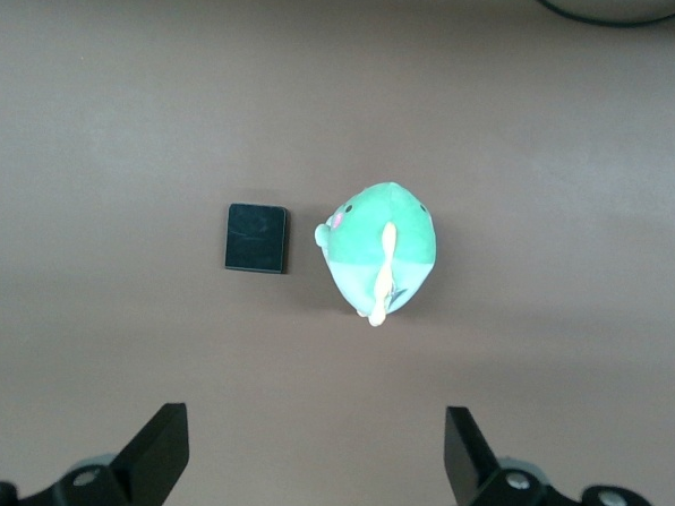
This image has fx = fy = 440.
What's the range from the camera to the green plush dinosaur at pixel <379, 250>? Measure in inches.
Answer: The camera is 15.0 inches from the green plush dinosaur at pixel <379, 250>.
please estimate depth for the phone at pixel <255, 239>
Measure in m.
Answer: Estimated at 0.555 metres.
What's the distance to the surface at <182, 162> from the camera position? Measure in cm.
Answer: The depth is 55.5 centimetres.
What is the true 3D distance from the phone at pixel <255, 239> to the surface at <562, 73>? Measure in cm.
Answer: Roughly 43.7 centimetres.
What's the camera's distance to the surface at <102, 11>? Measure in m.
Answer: Approximately 0.541 metres.
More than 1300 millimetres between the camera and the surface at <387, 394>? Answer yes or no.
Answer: No
